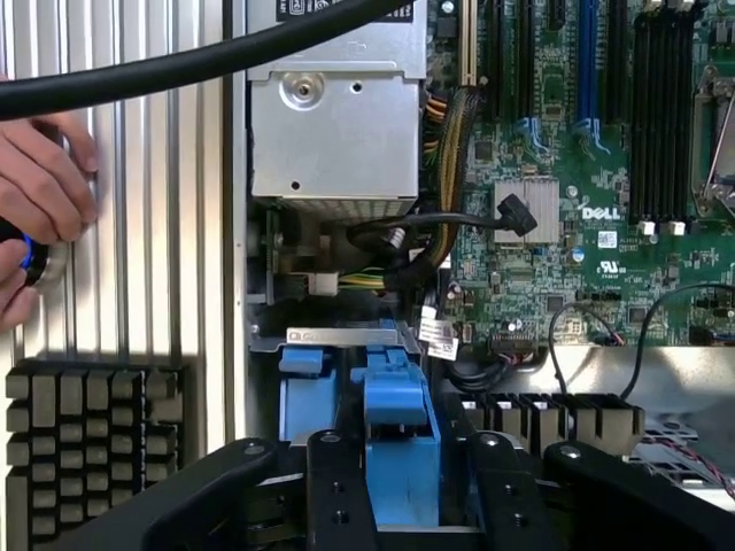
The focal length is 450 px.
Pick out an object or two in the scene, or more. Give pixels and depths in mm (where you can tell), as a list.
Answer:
- black block (93, 448): 311 mm
- green board (573, 229): 318 mm
- thick black cable (173, 69)
- silver power box (333, 127): 168 mm
- disk (401, 418): 115 mm

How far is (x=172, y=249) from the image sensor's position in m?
0.344

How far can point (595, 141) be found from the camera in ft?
0.980

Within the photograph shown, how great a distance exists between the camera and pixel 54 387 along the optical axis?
31.3 centimetres

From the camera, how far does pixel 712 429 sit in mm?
274

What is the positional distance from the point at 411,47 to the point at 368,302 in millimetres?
137

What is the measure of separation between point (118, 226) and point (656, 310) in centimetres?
40.2

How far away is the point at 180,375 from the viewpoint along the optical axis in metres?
0.328

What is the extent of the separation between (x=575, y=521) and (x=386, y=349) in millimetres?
96

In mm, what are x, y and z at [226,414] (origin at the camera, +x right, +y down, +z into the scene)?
(-106, 102, 341)

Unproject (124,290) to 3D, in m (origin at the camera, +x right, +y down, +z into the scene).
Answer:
(-0.187, 0.008, 0.346)

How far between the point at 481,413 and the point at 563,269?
13.1 centimetres

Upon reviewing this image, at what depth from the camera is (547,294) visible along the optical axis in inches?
12.59

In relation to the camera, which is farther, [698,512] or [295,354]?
[295,354]

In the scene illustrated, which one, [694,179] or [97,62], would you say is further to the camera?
[97,62]

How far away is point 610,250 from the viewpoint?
318mm

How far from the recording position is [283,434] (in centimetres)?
18.3

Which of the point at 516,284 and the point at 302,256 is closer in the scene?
the point at 302,256
